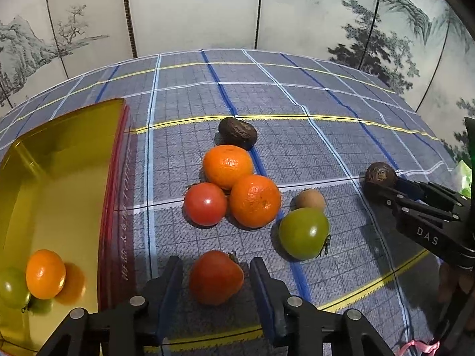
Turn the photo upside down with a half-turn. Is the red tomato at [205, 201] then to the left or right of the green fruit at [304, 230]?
right

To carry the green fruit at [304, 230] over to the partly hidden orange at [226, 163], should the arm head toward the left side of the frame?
yes

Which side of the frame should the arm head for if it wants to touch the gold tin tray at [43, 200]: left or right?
left

